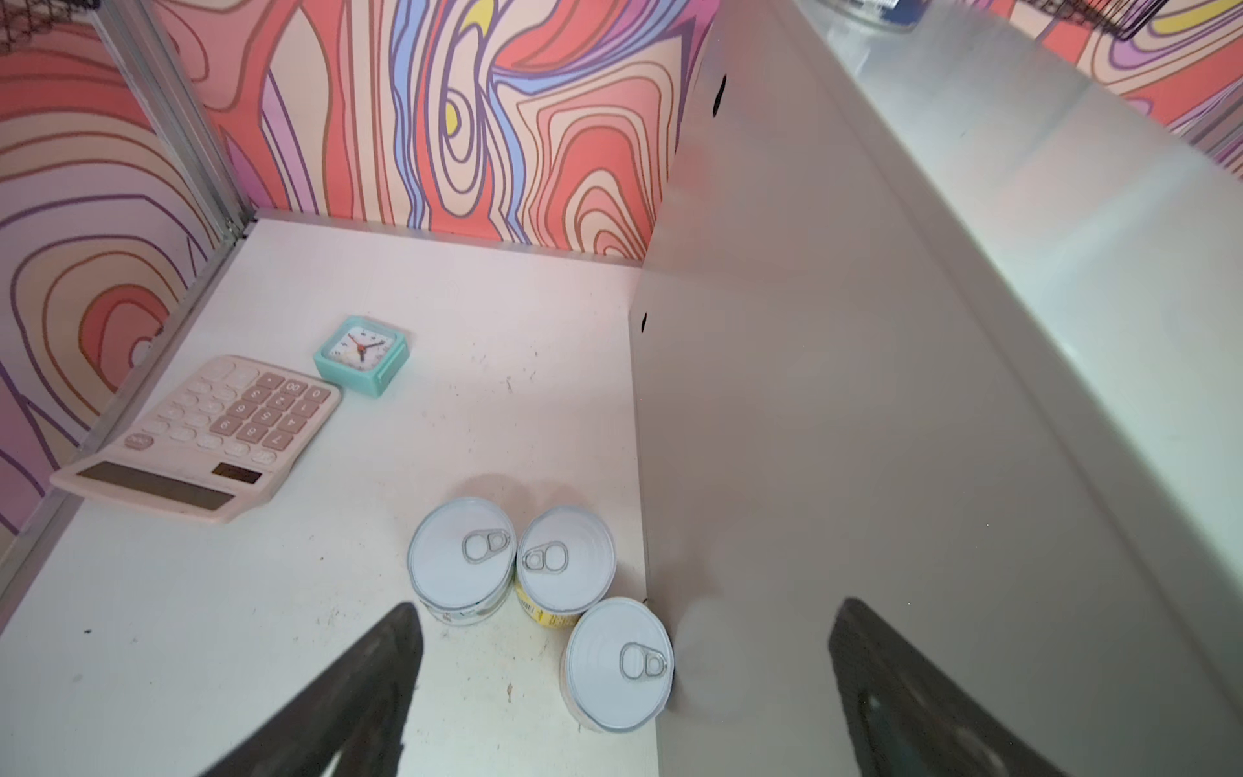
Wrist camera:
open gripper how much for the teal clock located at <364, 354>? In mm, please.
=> Something like 72 mm.
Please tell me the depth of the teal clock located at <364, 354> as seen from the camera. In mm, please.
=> 428 mm or so.
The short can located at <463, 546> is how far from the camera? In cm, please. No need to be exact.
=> The short can located at <463, 546> sits about 32 cm away.
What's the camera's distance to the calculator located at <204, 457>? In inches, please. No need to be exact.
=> I'd say 14 in.
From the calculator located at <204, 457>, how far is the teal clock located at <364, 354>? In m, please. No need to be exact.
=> Just about 0.14 m.
